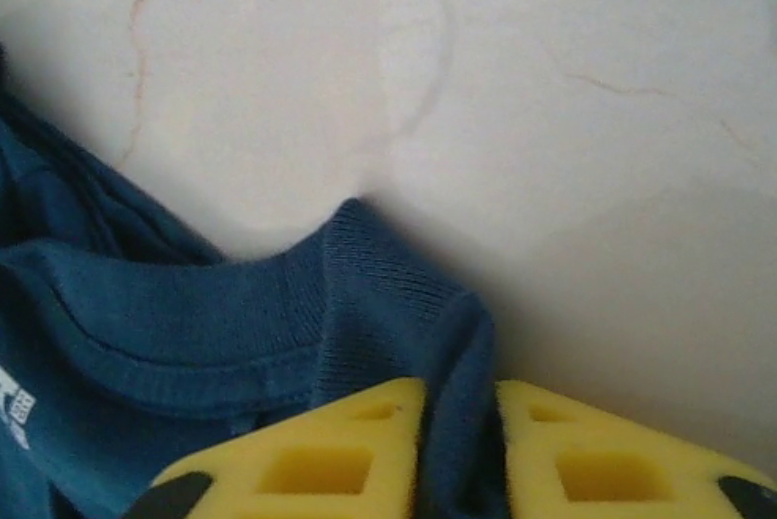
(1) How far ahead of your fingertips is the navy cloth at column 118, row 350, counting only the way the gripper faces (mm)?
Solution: 21 millimetres.
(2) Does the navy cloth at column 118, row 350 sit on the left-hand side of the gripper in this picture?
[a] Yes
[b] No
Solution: a
